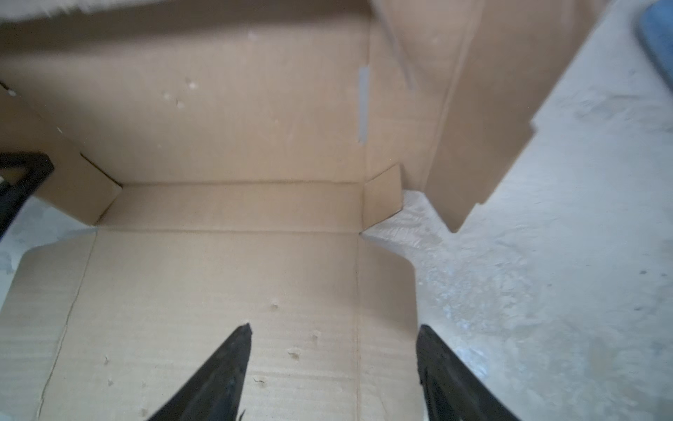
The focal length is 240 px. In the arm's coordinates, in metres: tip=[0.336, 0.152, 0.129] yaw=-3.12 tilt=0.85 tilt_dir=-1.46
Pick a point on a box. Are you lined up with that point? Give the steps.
Box: pixel (263, 130)
Going straight down, the gripper lands at: (345, 324)
Error right in the picture ≈ -0.062 m
Error up in the picture ≈ 0.142 m
Picture right, in the arm's axes = (cos(yaw), sin(yaw)) = (cos(-3.12), sin(-3.12)) = (-1.000, -0.022)
Picture up, in the arm's axes = (-sin(yaw), cos(yaw)) = (0.022, -1.000)
Move = error right × picture right + error up × picture up = -0.062 × (-1.000, -0.022) + 0.142 × (0.022, -1.000) = (0.065, -0.141) m
Target = tip + move = (0.336, 0.152) + (0.065, -0.141) = (0.401, 0.011) m
Length of the move = √(0.065² + (-0.141)²) = 0.155 m
Lined up (within 0.02 m)? 0.155 ≥ 0.02, so no
